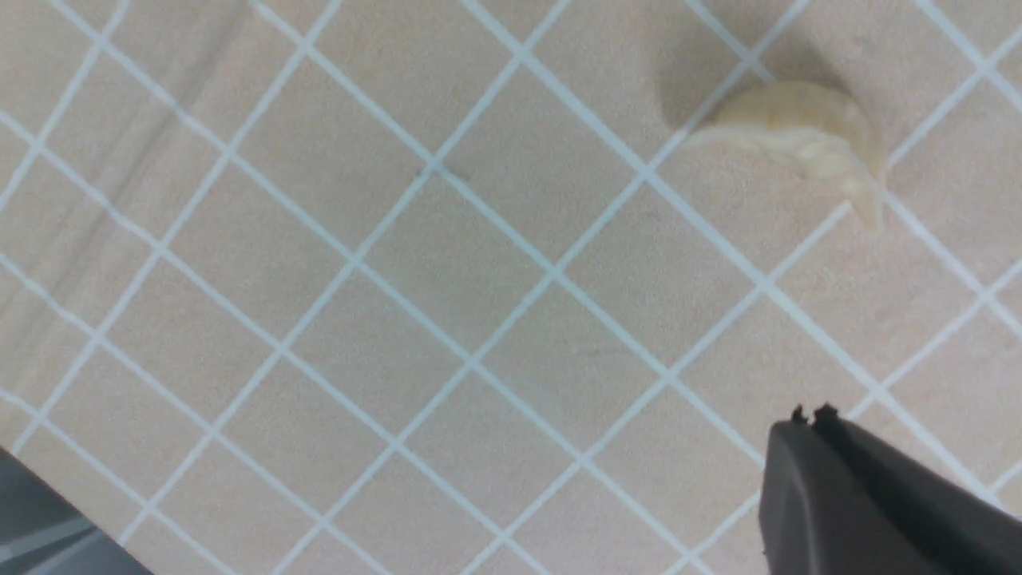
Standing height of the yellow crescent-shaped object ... 2.9 cm
